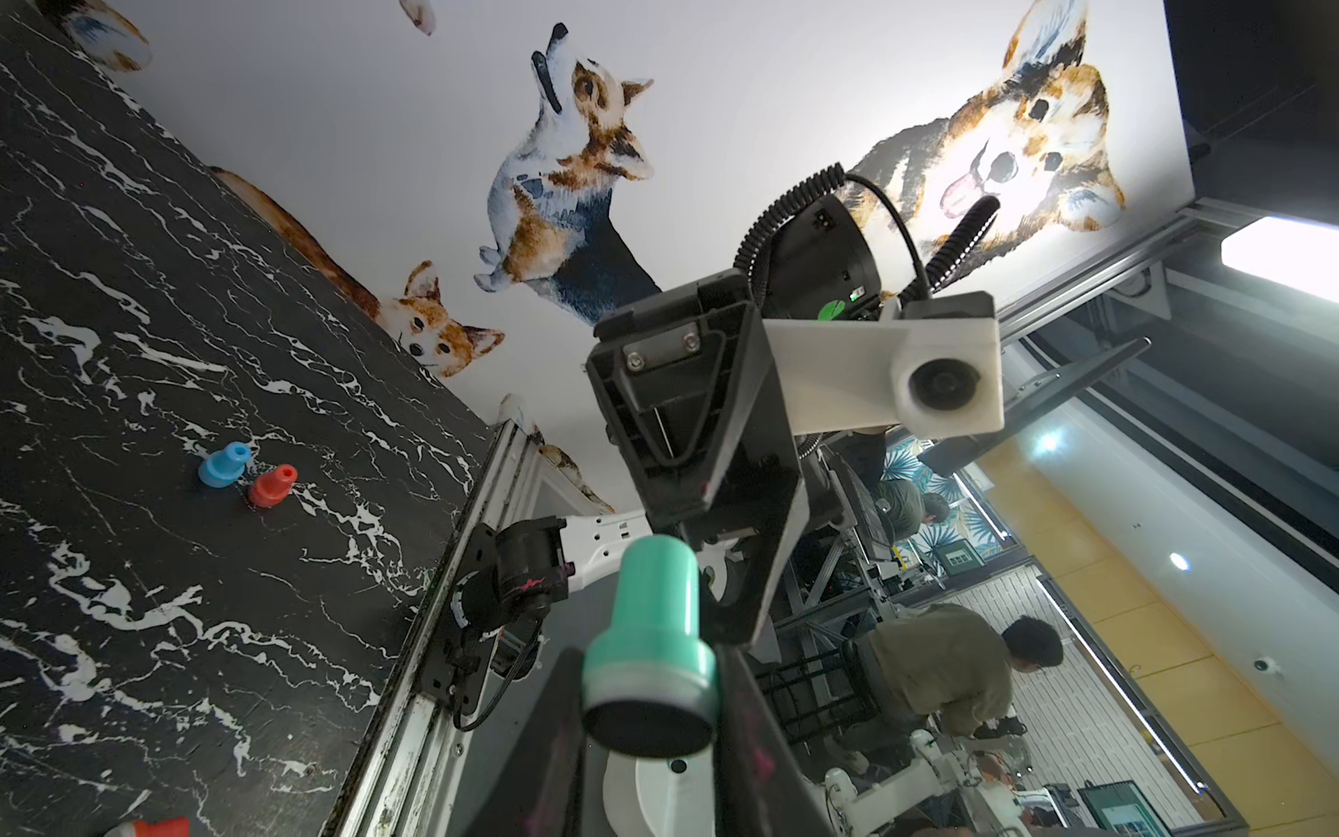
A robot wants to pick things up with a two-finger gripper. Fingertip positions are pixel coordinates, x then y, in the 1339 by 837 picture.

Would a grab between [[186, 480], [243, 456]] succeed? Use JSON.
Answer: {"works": true}

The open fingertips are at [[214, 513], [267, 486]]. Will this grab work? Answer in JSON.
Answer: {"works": false, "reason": "misses"}

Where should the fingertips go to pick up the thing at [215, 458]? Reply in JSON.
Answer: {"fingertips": [[189, 453], [247, 488]]}

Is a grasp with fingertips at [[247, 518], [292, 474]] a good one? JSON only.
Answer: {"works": true}

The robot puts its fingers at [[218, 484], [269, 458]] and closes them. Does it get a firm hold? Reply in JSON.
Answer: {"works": false, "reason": "slips"}

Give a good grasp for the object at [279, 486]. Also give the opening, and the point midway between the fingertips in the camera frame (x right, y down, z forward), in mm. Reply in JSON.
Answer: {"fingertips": [[252, 469], [280, 513]], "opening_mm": 43, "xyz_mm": [-342, 68, 412]}

